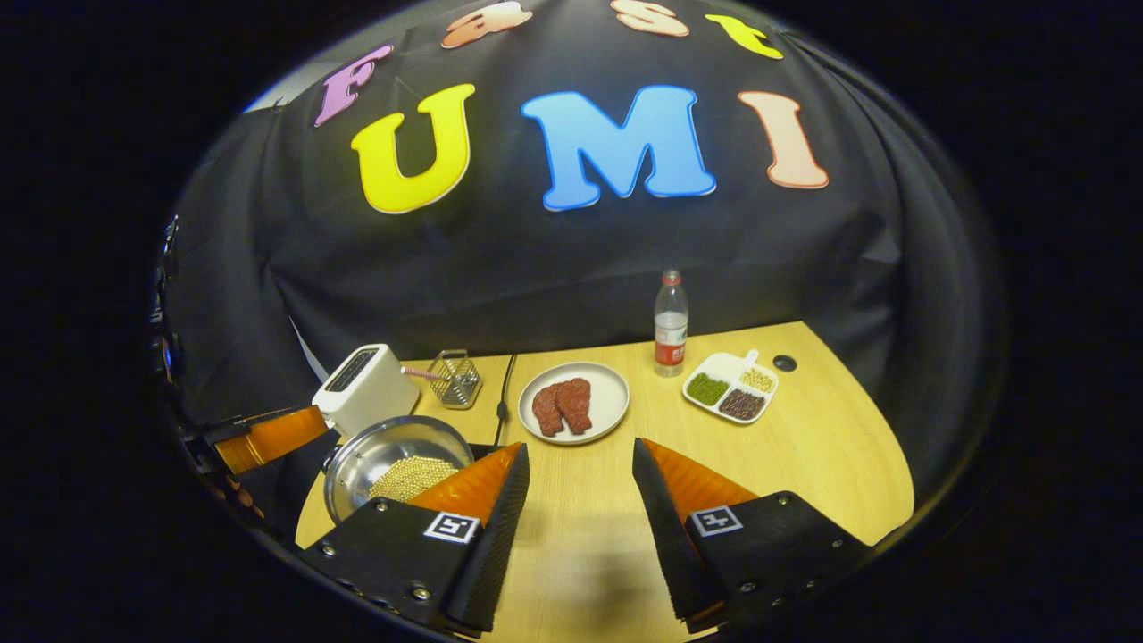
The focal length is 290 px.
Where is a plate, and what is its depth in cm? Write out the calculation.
Position in the image: (609, 385)
Edge pixels: (519, 403), (628, 403)
Size in the image = 628 - 519 = 109 px
Real size: about 20.6 cm
Distance = focal length * real size / size in the image = 290 * 20.6 / 109 = 54.8 cm
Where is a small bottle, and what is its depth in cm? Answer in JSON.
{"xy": [672, 309], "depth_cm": 47.6}
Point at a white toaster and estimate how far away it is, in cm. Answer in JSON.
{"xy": [367, 394], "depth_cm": 40.5}
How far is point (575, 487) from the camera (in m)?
0.370
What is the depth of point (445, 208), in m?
0.498
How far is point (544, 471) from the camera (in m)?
0.405
